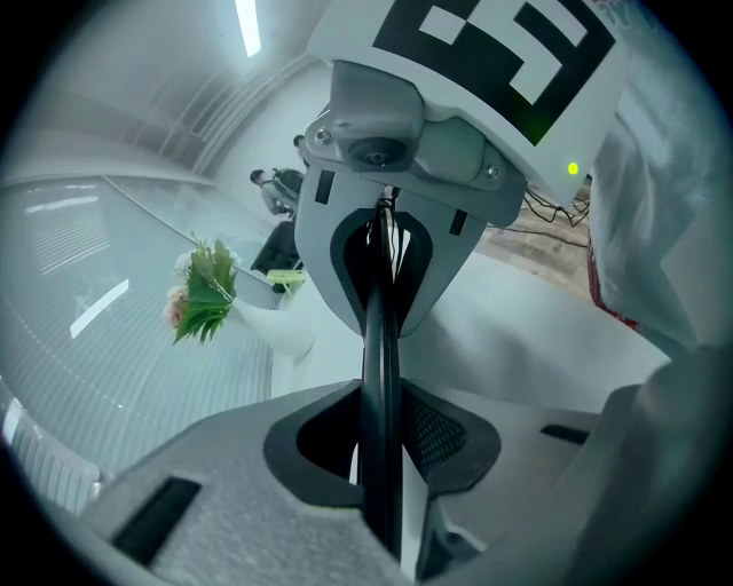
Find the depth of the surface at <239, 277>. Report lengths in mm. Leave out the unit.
871
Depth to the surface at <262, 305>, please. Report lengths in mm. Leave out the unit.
838
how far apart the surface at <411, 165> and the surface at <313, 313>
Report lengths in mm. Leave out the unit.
478
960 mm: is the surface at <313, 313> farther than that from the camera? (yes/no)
no
